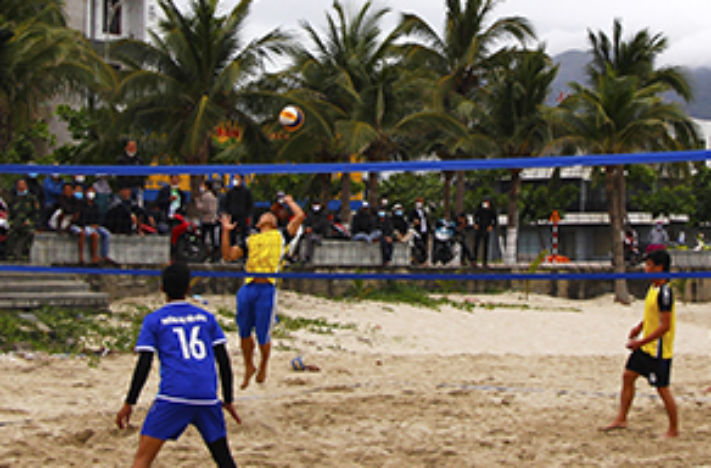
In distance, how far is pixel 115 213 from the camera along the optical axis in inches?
683

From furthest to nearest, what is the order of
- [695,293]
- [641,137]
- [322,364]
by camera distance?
[695,293], [641,137], [322,364]

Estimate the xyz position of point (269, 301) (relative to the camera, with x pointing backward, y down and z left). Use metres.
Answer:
(-11.81, 0.62, 0.81)

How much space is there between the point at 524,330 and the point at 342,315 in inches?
138

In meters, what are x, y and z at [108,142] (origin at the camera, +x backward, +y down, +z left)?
(-25.21, -1.84, 4.96)

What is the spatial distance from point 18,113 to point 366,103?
901 centimetres

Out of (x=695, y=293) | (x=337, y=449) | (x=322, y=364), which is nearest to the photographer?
(x=337, y=449)

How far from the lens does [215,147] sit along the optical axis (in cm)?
2638

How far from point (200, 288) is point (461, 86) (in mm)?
12350

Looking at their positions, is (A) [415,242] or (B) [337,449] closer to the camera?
(B) [337,449]

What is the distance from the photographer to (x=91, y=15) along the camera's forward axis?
51.5 metres

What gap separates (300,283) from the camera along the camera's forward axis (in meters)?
22.3

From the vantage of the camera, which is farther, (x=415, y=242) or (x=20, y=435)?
(x=415, y=242)

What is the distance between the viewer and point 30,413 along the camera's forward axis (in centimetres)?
1126

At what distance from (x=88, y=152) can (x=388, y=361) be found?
65.0 ft

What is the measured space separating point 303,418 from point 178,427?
14.5ft

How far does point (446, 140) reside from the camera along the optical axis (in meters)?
29.3

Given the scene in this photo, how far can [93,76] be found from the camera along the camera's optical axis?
21.0m

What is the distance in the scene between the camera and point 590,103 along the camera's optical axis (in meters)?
29.1

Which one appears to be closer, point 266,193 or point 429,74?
point 429,74

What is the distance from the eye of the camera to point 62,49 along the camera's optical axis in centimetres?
1994

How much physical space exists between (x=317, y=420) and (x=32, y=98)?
39.1 feet

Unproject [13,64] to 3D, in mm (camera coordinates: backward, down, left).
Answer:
(-19744, -2672, 5403)
